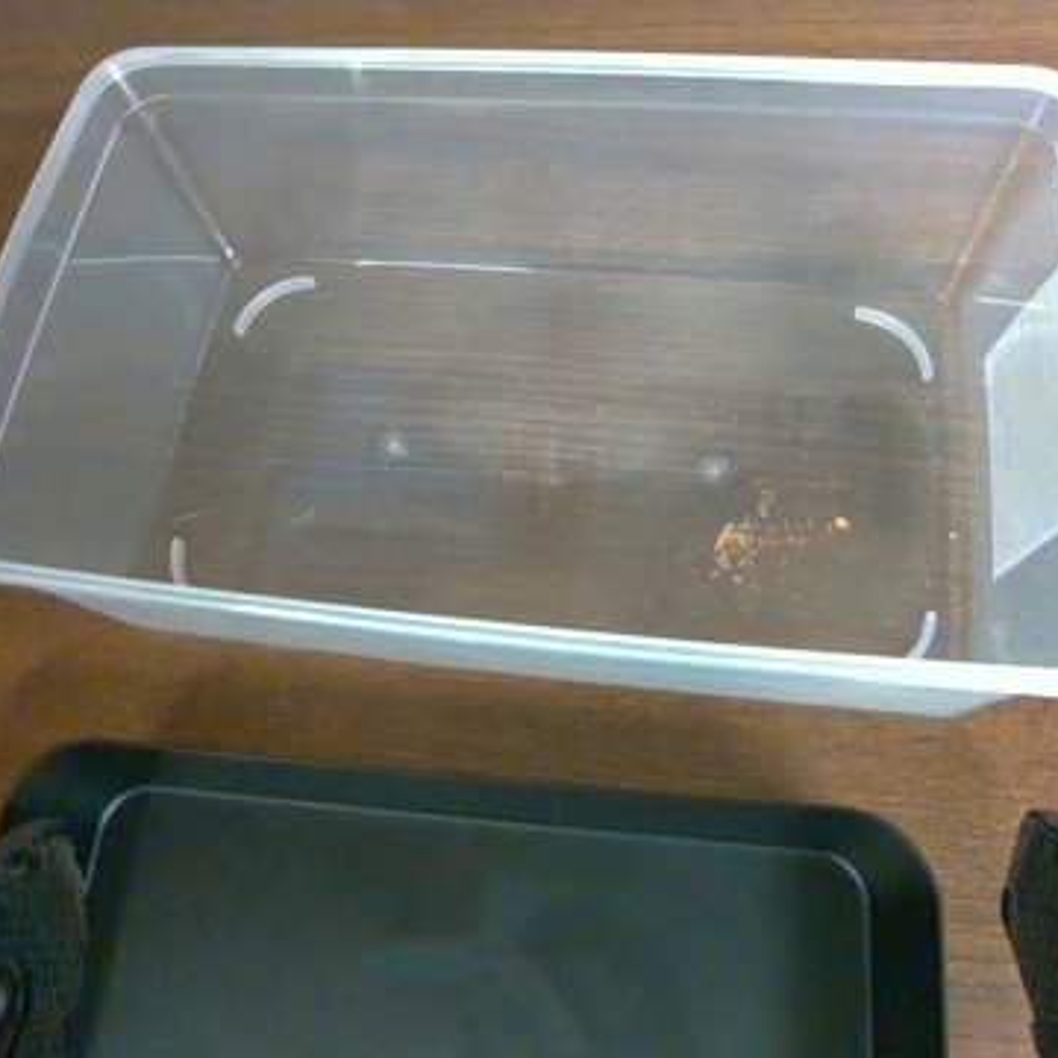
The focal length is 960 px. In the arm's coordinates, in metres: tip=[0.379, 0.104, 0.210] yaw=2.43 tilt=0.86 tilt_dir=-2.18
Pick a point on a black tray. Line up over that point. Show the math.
Black tray: pixel (345, 909)
Where the gripper would land: (626, 914)
Gap right in the picture ≈ -0.089 m
Gap up in the picture ≈ 0.000 m
Picture right, in the arm's axes = (cos(yaw), sin(yaw)) = (cos(2.43), sin(2.43)) = (-0.757, 0.653)
Picture up, in the arm's axes = (-sin(yaw), cos(yaw)) = (-0.653, -0.757)
Move = gap right × picture right + gap up × picture up = -0.089 × (-0.757, 0.653) + 0.000 × (-0.653, -0.757) = (0.067, -0.058) m
New position = tip + move = (0.379, 0.104) + (0.067, -0.058) = (0.446, 0.046) m
Length of the move = √(0.067² + (-0.058)²) = 0.089 m
Lined up before moving (within 0.02 m)? 0.089 ≥ 0.02, so no
